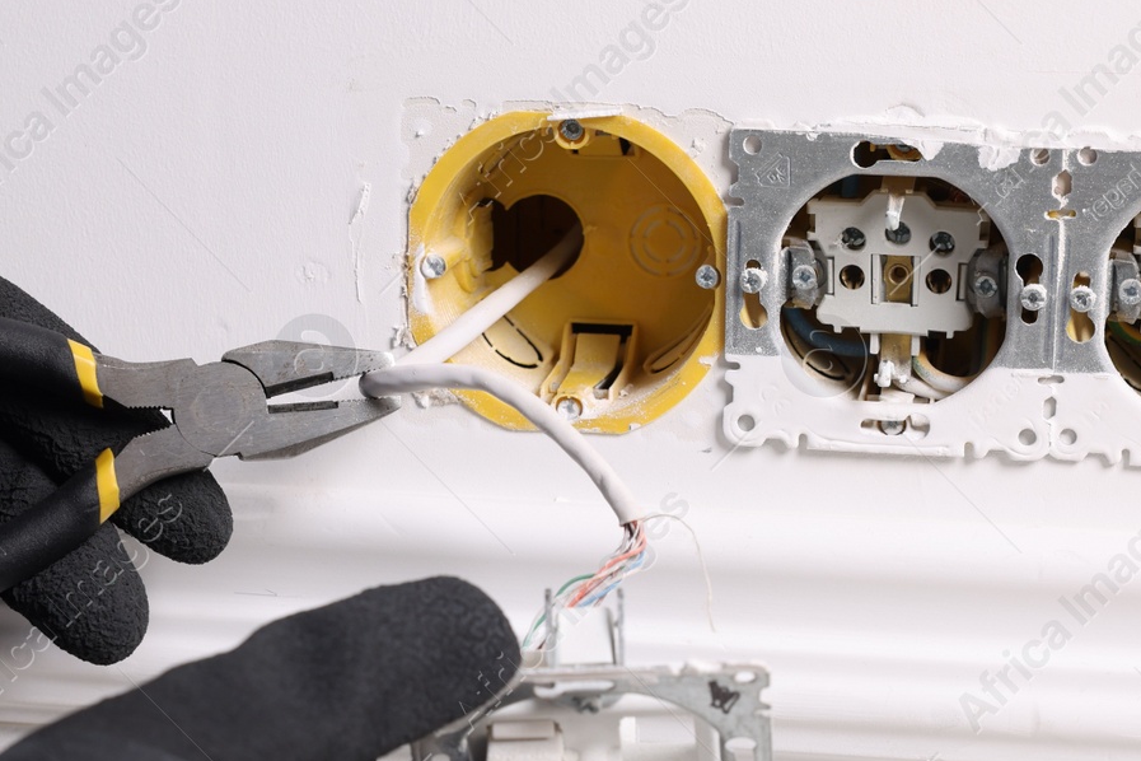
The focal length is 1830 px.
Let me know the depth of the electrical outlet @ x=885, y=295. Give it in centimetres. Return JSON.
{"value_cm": 45.6}
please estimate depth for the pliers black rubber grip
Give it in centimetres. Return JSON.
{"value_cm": 39.0}
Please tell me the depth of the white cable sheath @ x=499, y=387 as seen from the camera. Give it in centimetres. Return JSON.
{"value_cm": 40.8}
